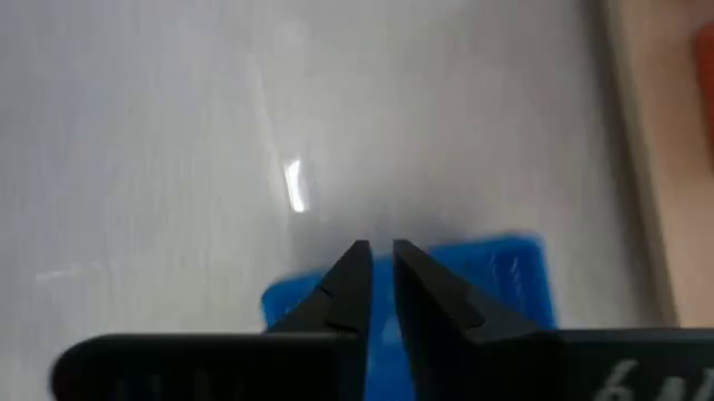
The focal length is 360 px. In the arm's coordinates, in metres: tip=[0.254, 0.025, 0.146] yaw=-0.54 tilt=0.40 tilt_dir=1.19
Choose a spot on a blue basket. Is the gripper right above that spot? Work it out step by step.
Blue basket: pixel (499, 263)
Where the gripper would land: (382, 233)
Gap right in the image ≈ 0.066 m
Gap up in the image ≈ -0.014 m
Image right, in the arm's axes = (cos(yaw), sin(yaw)) = (cos(-0.54), sin(-0.54)) = (0.858, -0.514)
Image up, in the arm's axes = (-sin(yaw), cos(yaw)) = (0.514, 0.858)
Move = gap right × image right + gap up × image up = 0.066 × (0.858, -0.514) + (-0.014) × (0.514, 0.858) = (0.049, -0.046) m
Goal = tip + move = (0.254, 0.025) + (0.049, -0.046) = (0.303, -0.021) m
Length of the move = √(0.049² + (-0.046)²) = 0.067 m
Lined up (within 0.02 m)? 0.067 ≥ 0.02, so no
